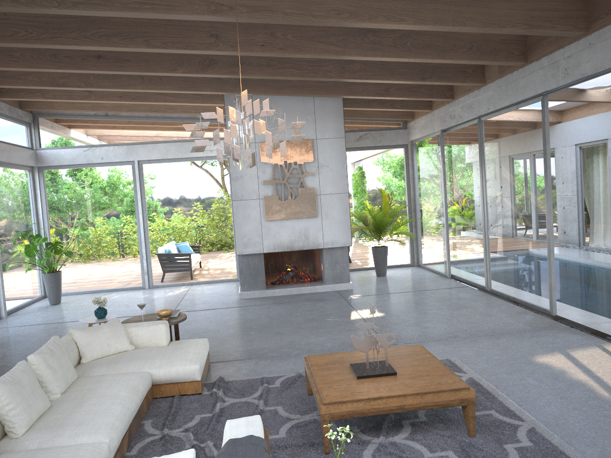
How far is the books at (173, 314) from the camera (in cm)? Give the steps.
Opposite edges: (159, 310), (180, 309)
Real size ≈ 24.9 cm
Size in pixels = sqrt((180 - 159)^2 + (310 - 309)^2) = 21 px
Focal length ≈ 530 px
Depth = focal length * real size / size in pixels = 530 * 24.9 / 21 = 628.4 cm
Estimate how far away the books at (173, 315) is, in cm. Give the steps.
Opposite edges: (157, 317), (180, 311)
Real size ≈ 28.1 cm
Size in pixels = sqrt((180 - 157)^2 + (317 - 311)^2) = 24 px
Depth = focal length * real size / size in pixels = 530 * 28.1 / 24 = 620.5 cm
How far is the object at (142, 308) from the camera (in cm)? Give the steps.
Opposite edges: (138, 303), (143, 321)
Real size ≈ 19.9 cm
Size in pixels = sqrt((143 - 138)^2 + (321 - 303)^2) = 19 px
Depth = focal length * real size / size in pixels = 530 * 19.9 / 19 = 555.1 cm
